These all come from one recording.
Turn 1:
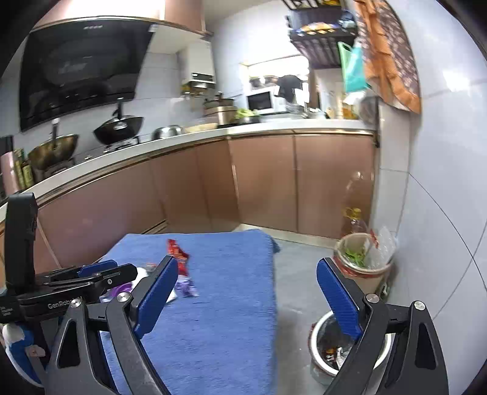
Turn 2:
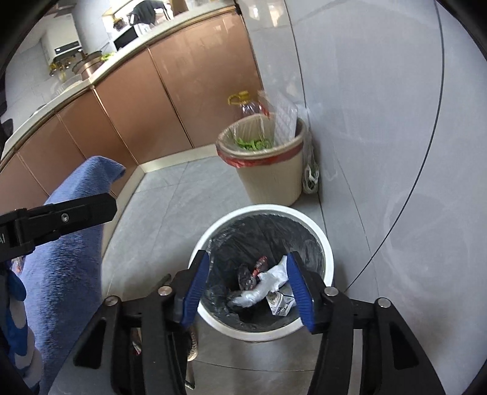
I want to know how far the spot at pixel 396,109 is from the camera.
Roughly 10.8 cm.
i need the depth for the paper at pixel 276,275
Roughly 39.9 cm.
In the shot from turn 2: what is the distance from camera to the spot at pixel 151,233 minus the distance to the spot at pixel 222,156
Roughly 23.8 cm.
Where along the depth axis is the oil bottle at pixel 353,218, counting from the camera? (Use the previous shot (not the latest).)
Roughly 87.3 cm.
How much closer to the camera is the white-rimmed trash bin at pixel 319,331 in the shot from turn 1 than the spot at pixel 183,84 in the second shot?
27.6 cm.
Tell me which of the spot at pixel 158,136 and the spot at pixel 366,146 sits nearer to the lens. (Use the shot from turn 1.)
The spot at pixel 366,146.
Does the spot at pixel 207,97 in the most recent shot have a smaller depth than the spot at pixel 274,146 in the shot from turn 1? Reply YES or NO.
YES.
